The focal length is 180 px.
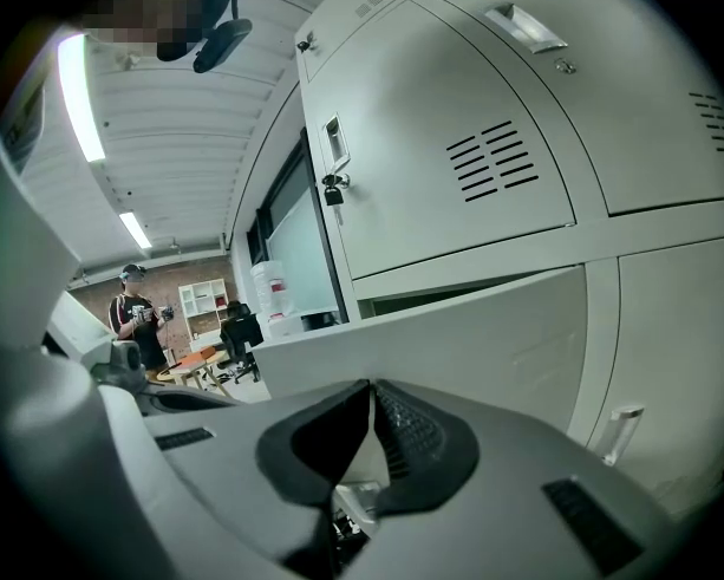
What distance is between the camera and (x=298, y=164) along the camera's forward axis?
1.711 m

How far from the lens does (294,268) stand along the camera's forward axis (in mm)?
2047

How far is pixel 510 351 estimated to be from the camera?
0.098 metres

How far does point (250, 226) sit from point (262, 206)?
29.88 inches

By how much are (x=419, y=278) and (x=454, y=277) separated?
3.7 centimetres

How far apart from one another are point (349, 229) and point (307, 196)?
1631 millimetres

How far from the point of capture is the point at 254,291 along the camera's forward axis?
3.148 metres

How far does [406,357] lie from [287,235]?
224.7 centimetres

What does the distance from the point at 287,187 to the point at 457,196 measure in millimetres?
2407

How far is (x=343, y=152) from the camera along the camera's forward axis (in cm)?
22.3

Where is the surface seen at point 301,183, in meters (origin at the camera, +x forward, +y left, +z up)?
(1.719, 0.657, 1.141)

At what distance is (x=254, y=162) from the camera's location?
5.289 feet

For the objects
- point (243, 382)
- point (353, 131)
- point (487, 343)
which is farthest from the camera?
point (243, 382)

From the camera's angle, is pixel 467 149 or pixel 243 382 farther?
pixel 243 382

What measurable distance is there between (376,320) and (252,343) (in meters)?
2.740

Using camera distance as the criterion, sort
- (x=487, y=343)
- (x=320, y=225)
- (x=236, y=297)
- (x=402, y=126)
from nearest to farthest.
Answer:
1. (x=487, y=343)
2. (x=402, y=126)
3. (x=320, y=225)
4. (x=236, y=297)

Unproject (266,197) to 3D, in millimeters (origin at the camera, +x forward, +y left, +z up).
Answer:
(2328, 1432, 1363)

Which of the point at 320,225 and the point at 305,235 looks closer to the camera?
the point at 320,225

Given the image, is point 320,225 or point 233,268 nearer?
point 320,225

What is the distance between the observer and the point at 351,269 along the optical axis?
25.8 cm

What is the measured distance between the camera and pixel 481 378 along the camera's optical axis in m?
0.102

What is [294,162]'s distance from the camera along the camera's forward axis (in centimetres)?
169.7

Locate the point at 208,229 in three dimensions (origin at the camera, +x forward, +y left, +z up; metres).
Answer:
(2.893, 3.092, 1.200)
